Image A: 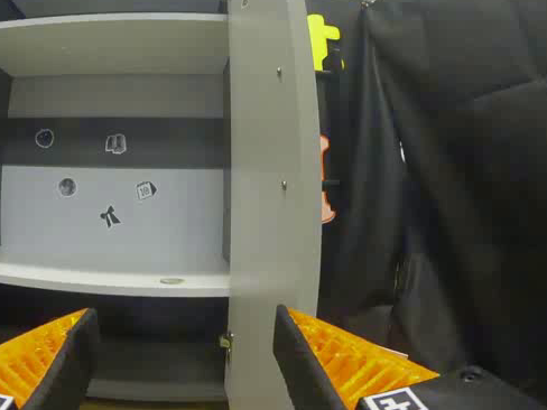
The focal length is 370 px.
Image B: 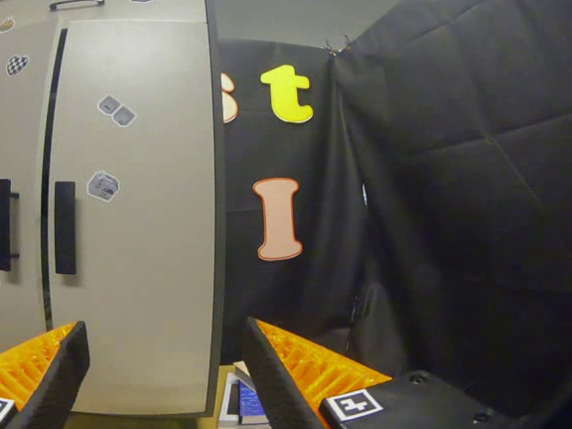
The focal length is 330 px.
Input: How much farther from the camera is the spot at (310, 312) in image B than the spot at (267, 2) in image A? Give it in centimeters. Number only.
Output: 85.5
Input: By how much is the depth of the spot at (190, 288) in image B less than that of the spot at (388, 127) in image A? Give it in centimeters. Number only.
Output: 69.8
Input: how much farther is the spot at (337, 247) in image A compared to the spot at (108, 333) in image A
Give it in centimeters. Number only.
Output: 48.5
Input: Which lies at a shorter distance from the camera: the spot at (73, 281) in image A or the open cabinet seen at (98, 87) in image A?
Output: spot at (73, 281) in image A
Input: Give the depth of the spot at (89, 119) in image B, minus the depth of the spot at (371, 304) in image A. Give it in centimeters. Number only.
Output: -73.2
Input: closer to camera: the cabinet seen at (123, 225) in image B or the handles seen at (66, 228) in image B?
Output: handles
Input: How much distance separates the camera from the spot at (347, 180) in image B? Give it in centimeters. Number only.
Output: 117.8
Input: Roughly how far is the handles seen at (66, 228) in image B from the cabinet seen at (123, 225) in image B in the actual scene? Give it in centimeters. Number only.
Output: 8.3
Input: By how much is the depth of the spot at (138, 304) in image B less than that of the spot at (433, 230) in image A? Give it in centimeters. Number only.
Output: 60.3
